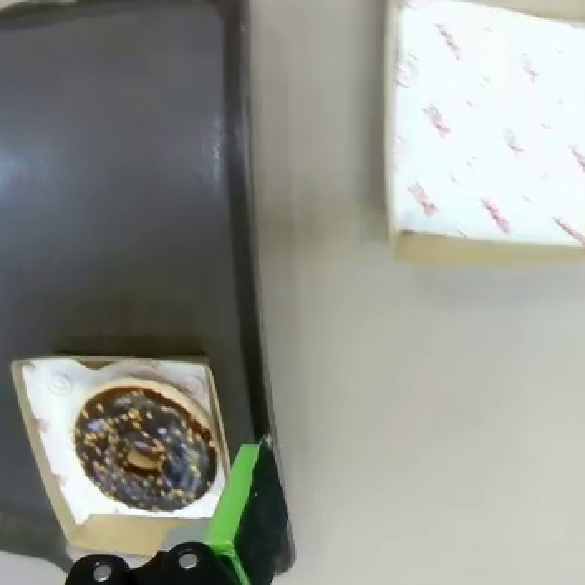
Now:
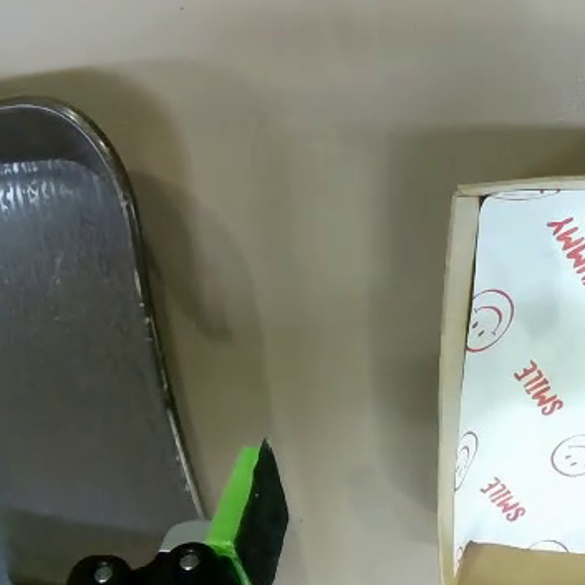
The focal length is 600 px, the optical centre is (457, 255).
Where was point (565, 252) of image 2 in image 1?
[445, 40]
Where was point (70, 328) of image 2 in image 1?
[178, 93]
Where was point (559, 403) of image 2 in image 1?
[449, 128]
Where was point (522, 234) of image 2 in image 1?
[424, 29]
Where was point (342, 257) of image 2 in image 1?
[337, 45]
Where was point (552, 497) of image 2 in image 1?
[451, 198]
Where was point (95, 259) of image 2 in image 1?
[204, 49]
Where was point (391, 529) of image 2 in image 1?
[355, 226]
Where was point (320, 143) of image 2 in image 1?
out of view
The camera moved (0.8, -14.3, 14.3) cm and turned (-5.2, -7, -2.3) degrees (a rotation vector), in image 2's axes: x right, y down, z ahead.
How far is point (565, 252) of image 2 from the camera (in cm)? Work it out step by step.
Same point in image 1: (445, 40)
Lens distortion: too large to triangulate
Depth by eye ≈ 15.4 cm
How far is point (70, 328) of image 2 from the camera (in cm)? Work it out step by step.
Same point in image 1: (178, 93)
Lens distortion: too large to triangulate
Depth by eye ≈ 15.6 cm
